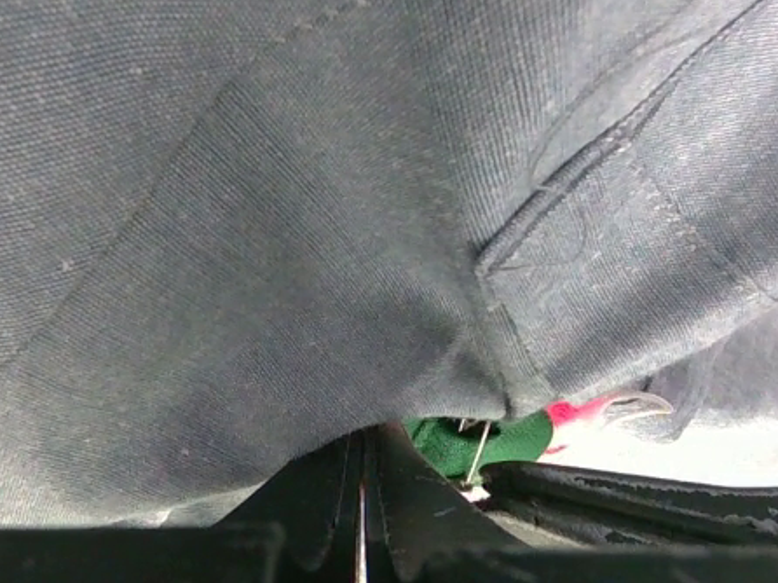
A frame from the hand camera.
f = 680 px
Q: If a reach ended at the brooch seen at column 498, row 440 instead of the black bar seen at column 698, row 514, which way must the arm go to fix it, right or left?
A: right
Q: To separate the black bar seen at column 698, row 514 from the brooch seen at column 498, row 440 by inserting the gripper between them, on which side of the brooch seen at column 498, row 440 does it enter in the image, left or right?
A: right
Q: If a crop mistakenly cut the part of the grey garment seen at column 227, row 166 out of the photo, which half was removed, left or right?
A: left
